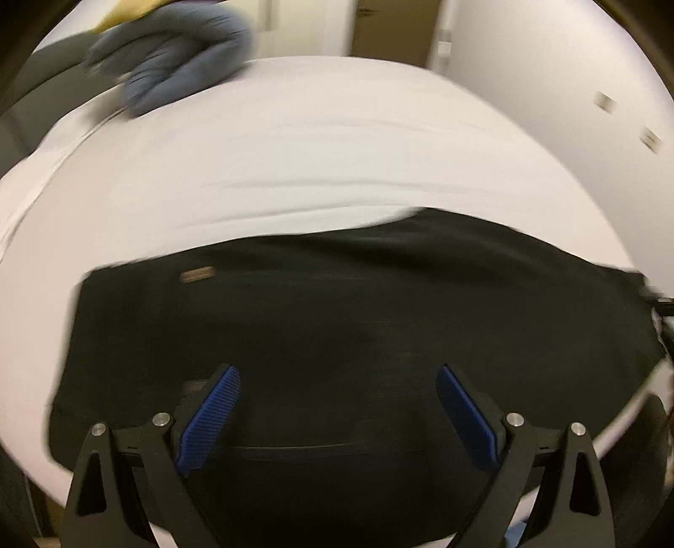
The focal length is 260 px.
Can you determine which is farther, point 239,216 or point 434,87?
point 434,87

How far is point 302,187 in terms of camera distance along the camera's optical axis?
0.255 m

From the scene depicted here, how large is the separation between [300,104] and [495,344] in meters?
0.508

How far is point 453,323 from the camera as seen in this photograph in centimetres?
17.6

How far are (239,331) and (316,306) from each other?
0.056m

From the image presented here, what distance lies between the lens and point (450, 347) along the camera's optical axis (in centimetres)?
16.7

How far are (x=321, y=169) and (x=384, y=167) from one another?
7.7 cm

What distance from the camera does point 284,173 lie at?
26.9 centimetres

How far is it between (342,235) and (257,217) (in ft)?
0.271

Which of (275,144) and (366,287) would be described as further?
(275,144)

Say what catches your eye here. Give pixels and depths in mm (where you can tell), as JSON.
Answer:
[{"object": "white bed", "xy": [294, 168], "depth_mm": 276}, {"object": "yellow pillow", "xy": [122, 13]}, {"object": "blue rolled duvet", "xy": [177, 55]}, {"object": "black jeans", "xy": [358, 320], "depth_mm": 176}]

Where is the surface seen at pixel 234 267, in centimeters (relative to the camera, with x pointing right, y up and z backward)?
(-8.3, 1.8, -19.4)

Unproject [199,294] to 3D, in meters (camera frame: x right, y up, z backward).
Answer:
(-0.107, -0.003, -0.180)

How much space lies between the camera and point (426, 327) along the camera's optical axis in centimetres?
17.4

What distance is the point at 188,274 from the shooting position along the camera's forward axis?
0.190m

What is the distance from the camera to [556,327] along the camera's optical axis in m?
0.174

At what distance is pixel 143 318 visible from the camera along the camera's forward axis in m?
0.166

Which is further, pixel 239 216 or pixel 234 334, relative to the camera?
pixel 239 216
